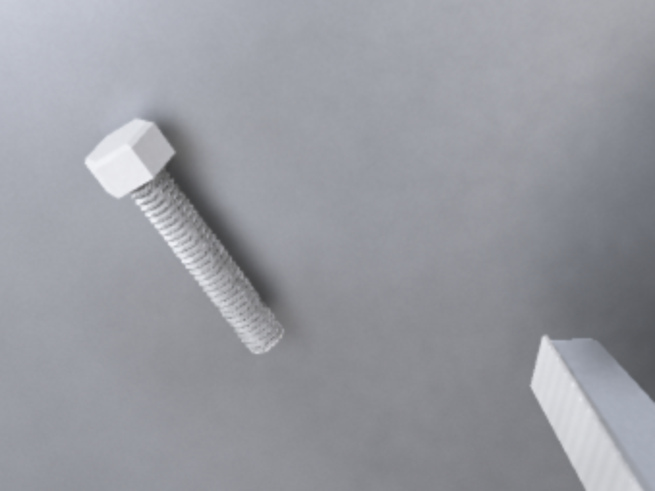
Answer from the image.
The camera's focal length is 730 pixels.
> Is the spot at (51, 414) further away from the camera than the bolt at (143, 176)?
Yes.
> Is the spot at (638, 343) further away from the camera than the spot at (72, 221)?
Yes.
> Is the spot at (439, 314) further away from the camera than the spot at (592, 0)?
Yes.
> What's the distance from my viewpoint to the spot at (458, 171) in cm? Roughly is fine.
The z-distance from the camera to the spot at (458, 171) is 14 cm.
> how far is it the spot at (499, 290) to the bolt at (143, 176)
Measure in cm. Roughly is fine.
In the real scene, the spot at (499, 290) and the bolt at (143, 176) are separated by 7 cm, point to point.
